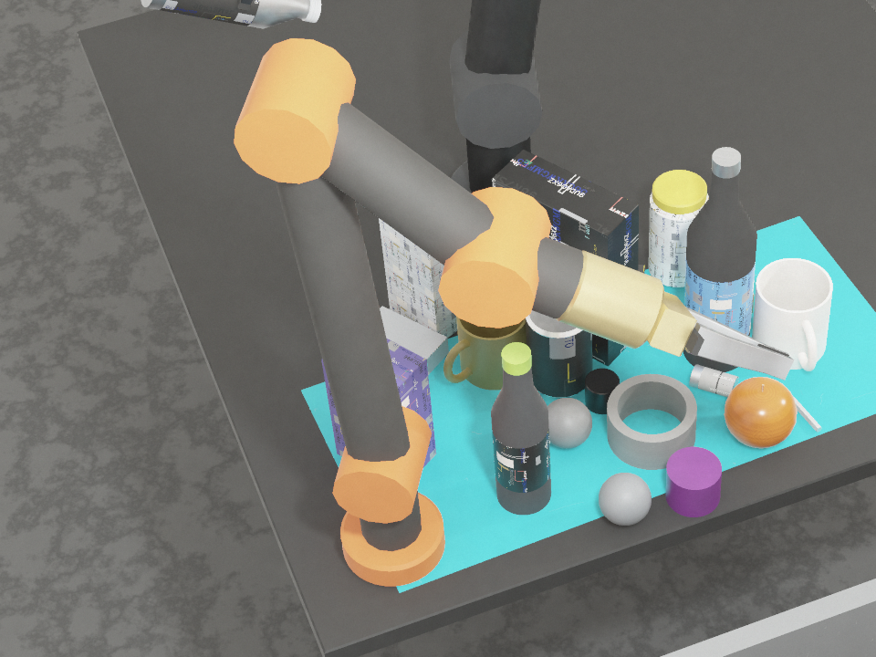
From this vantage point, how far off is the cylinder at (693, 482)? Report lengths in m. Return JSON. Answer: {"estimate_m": 2.09}
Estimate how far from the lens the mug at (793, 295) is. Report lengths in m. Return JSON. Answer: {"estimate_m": 2.28}
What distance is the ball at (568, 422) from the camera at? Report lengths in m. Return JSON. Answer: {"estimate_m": 2.15}
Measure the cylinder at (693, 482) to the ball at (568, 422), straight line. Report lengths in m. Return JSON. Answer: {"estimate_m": 0.16}
